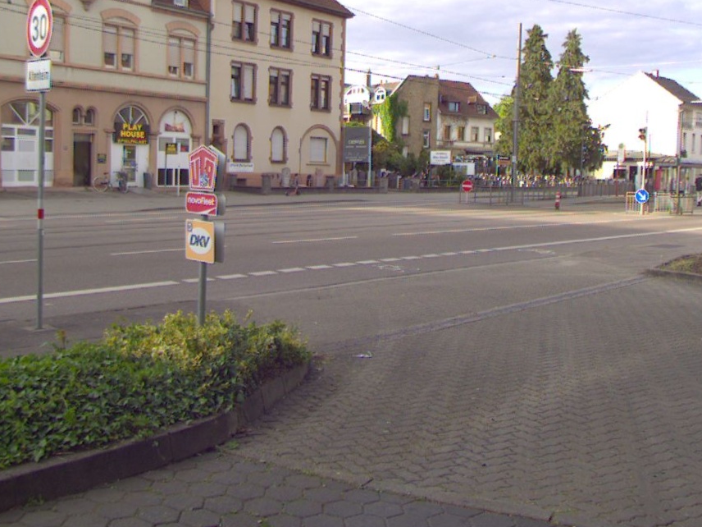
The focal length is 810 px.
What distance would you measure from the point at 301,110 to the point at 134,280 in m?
39.7

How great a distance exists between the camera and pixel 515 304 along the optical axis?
10.8 metres

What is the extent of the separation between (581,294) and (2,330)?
25.1ft

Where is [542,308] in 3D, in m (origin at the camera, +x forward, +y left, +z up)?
(10.39, -2.40, -0.52)

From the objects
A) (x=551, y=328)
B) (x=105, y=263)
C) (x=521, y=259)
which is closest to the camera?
(x=551, y=328)

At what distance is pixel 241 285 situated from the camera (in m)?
12.1

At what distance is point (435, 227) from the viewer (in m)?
22.7

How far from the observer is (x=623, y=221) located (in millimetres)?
27957

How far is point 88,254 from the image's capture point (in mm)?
14379

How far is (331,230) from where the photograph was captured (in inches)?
805

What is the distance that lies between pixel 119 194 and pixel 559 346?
2921 centimetres

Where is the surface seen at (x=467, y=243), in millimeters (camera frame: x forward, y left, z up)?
(19216, -2724, 479)

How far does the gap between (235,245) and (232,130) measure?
3068cm

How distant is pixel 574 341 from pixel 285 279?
18.2ft

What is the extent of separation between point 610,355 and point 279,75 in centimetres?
4328

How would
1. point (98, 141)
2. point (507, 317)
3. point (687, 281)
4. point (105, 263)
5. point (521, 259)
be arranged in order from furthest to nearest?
point (98, 141)
point (521, 259)
point (105, 263)
point (687, 281)
point (507, 317)

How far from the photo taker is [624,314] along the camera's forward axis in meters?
9.74

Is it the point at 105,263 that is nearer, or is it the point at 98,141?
the point at 105,263

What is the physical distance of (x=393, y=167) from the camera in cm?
6138

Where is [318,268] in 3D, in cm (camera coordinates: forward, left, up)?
(1398, 58, -8)

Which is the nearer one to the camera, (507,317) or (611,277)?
(507,317)

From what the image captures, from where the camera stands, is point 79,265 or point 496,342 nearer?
point 496,342

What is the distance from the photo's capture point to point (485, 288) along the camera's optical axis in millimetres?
12034
